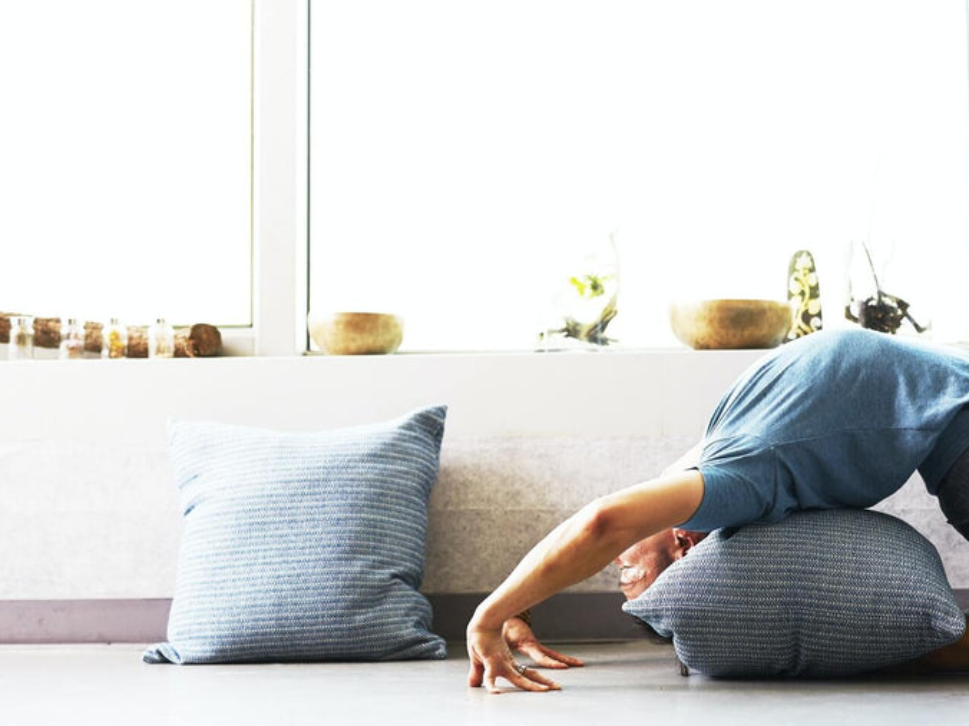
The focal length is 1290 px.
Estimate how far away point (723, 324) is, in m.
3.29
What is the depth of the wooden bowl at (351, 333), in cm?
334.8
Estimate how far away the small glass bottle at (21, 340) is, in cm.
344.9
